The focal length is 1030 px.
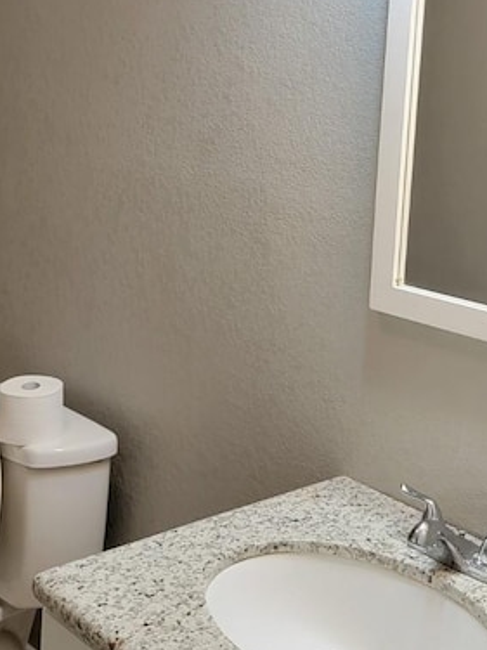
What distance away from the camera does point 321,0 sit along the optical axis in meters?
1.61

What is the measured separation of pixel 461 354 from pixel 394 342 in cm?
13

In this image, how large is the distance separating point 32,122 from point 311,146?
90cm

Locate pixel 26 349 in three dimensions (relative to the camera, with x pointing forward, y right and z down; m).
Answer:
(2.45, -0.50, 0.05)

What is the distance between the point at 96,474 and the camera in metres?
2.13

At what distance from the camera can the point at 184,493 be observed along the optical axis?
6.74ft

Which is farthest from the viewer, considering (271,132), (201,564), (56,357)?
(56,357)

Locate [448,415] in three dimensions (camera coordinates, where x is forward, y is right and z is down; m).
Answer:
(1.54, 0.30, 0.13)

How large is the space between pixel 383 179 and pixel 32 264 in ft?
3.63

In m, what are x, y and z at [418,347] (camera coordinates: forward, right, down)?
(1.56, 0.27, 0.03)

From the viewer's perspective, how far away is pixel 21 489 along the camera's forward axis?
209 centimetres

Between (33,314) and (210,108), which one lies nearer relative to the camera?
(210,108)

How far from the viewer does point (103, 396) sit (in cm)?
223

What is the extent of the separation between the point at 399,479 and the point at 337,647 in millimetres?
265

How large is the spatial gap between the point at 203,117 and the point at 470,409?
29.4 inches

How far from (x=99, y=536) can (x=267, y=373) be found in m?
0.60

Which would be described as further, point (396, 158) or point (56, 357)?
point (56, 357)

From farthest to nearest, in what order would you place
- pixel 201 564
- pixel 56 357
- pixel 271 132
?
1. pixel 56 357
2. pixel 271 132
3. pixel 201 564

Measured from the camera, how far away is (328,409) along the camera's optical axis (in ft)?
5.68

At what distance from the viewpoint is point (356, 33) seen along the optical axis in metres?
1.57

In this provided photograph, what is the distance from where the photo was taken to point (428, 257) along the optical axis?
1.52 metres

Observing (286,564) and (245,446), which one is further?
(245,446)

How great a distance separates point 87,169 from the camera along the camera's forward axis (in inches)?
85.9
